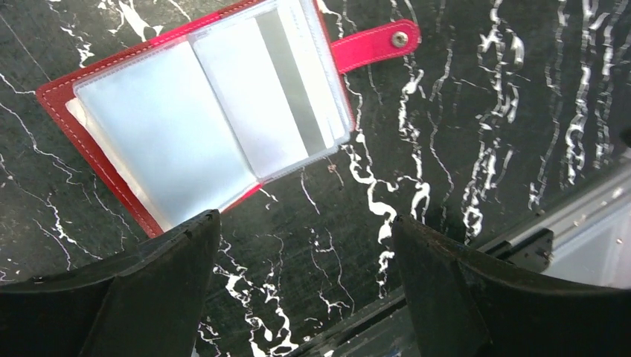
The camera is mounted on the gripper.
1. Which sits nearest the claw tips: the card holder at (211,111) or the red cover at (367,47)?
card holder
